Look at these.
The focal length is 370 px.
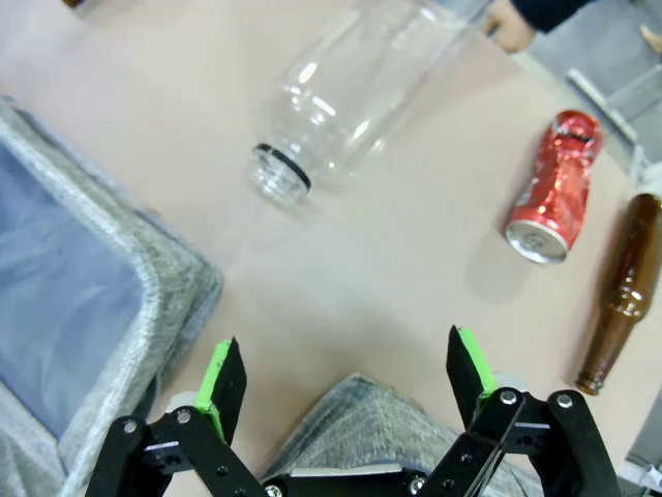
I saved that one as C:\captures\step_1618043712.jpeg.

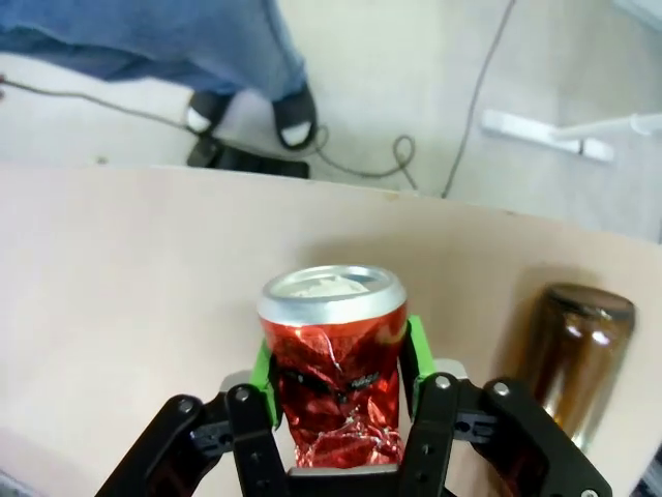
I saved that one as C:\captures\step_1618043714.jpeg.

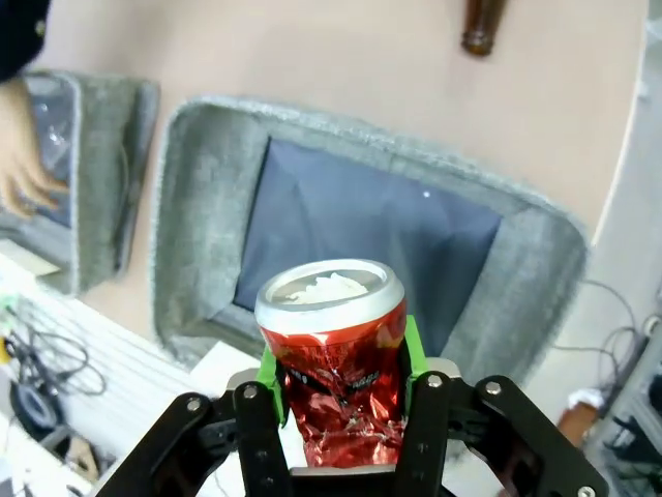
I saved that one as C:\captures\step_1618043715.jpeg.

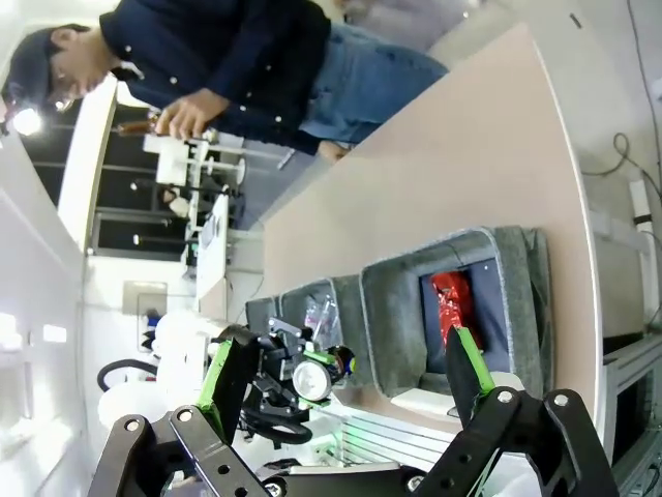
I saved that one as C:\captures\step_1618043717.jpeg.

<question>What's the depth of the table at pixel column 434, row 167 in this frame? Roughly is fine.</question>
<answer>62 cm.</answer>
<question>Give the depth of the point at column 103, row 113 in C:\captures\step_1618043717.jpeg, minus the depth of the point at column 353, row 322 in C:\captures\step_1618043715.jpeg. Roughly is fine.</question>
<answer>509 cm.</answer>
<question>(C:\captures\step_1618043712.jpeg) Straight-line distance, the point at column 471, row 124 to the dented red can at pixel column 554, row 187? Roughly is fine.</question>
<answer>8 cm.</answer>
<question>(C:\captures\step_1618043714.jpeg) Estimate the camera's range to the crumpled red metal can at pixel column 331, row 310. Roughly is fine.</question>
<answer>11 cm.</answer>
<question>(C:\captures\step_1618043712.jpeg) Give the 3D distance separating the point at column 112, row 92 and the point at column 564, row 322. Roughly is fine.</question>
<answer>42 cm.</answer>
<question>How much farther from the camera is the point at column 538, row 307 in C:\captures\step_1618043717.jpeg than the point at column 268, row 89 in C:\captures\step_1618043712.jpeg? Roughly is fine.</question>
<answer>14 cm.</answer>
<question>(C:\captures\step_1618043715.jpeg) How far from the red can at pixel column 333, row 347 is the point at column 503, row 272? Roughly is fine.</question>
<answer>21 cm.</answer>
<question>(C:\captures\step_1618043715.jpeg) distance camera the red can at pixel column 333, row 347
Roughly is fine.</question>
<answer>11 cm.</answer>
